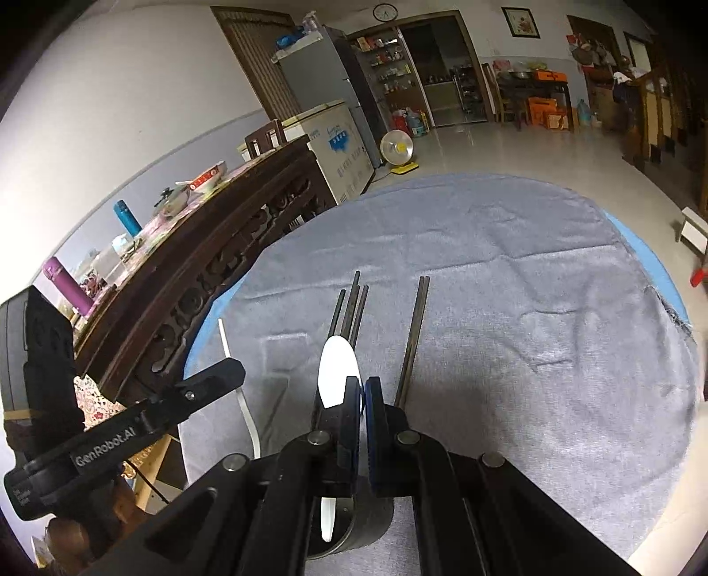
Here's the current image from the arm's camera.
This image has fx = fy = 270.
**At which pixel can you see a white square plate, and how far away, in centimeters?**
This image doesn't seem to have a white square plate in it.

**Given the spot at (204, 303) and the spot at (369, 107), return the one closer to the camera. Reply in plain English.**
Should be the spot at (204, 303).

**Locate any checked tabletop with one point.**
I don't see any checked tabletop in this image.

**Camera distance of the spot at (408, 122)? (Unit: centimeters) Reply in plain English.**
Somewhere near 318.2 centimeters.

